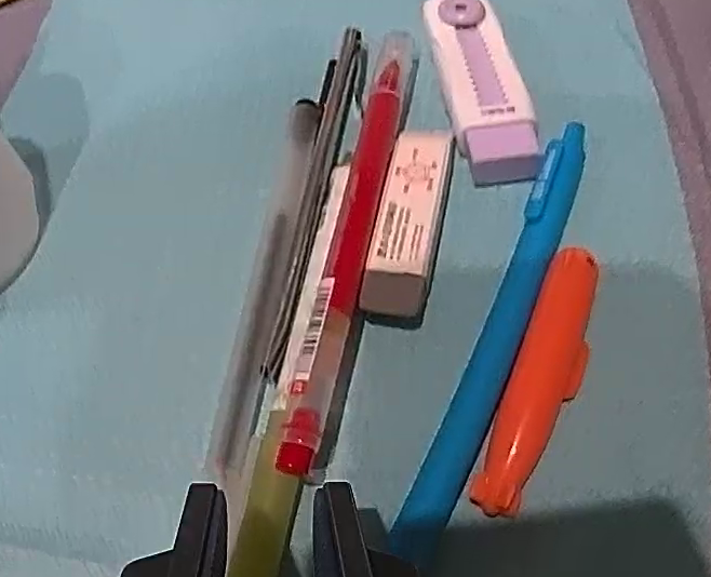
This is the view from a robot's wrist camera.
Q1. Could you estimate how far the white eraser at (410, 226) is from the camera? A rough figure will do.
A1. ~7 inches

Q2. camera to the teal mat at (85, 437) distance pls
A rough figure will do.
A2. ~6 inches

Q3. Who's closer to the camera, the spot at pixel (631, 202) or the orange marker at (539, 383)?
A3. the orange marker at (539, 383)

Q4. the yellow-green pen at (255, 534) vs the red pen at (350, 242), which is further away
A4. the red pen

Q5. What's the distance from my viewpoint to the blue pen at (507, 329)? A rough figure will do.
A5. ~6 inches

Q6. Can you tell if the spot at pixel (533, 253) is closer to the camera than the spot at pixel (477, 497)? Return a boolean.
A6. false

Q7. Estimate how far the white eraser at (410, 226) lies from the yellow-green pen at (255, 534) in the physical scene. A rough figure will do.
A7. ~3 inches

Q8. In this picture, how far from the camera is the spot at pixel (450, 545)? A rough figure will do.
A8. ~5 inches

